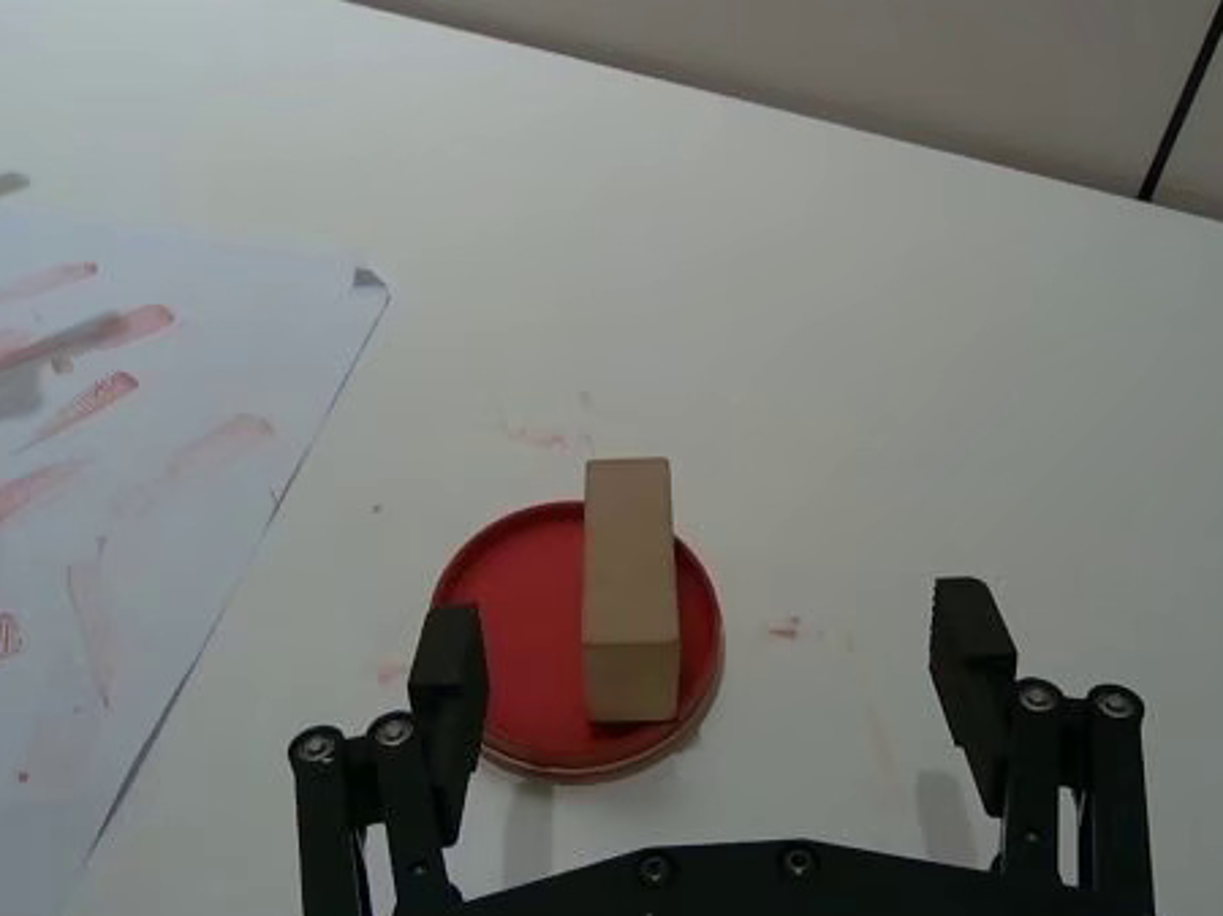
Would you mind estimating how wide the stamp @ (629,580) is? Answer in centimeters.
Roughly 1.8 centimeters.

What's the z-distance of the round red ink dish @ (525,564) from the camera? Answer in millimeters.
259 millimeters or so.

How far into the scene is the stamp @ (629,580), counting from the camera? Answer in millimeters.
Its depth is about 217 millimeters.

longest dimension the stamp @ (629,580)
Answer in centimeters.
About 5.6 centimeters.

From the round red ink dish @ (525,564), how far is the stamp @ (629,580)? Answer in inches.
It's about 2.0 inches.

